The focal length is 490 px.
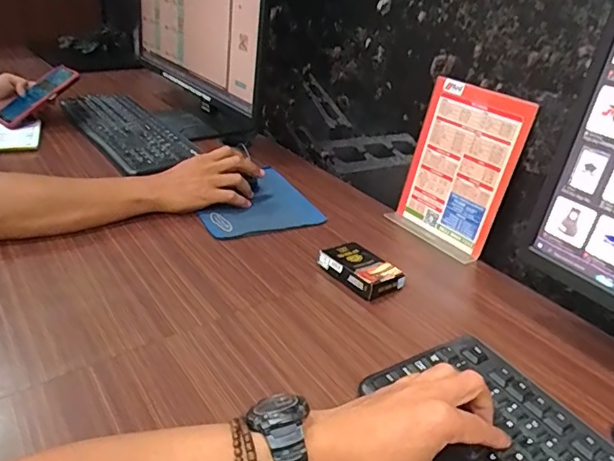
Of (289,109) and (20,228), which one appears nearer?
(20,228)

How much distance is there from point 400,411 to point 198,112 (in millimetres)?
1025

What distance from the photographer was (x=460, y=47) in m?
0.67

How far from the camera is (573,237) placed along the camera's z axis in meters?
0.50

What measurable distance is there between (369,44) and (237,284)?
0.46 meters

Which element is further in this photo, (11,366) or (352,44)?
(352,44)

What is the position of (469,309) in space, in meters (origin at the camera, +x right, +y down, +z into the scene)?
(0.192, 0.093, 0.596)

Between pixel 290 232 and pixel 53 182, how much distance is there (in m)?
0.32

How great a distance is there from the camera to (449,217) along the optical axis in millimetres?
718

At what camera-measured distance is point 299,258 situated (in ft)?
2.10

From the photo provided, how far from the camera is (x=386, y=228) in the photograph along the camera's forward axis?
73.9 centimetres

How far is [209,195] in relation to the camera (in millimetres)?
714

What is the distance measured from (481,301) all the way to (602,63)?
0.945 ft

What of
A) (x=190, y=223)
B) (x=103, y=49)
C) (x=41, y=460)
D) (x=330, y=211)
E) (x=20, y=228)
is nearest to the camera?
(x=41, y=460)

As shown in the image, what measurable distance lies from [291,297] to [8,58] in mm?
1500

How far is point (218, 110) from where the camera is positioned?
1.05 metres

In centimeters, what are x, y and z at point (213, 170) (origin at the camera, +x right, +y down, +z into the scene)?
(-13.7, -8.8, 71.5)

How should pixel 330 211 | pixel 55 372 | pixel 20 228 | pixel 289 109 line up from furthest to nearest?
pixel 289 109 > pixel 330 211 > pixel 20 228 > pixel 55 372

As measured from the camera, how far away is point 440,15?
2.258 feet

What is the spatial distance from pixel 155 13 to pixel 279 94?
1.254ft

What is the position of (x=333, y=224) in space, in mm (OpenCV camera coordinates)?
(38, -9, 732)

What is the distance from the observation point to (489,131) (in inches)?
25.80

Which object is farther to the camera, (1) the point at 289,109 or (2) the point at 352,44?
(1) the point at 289,109
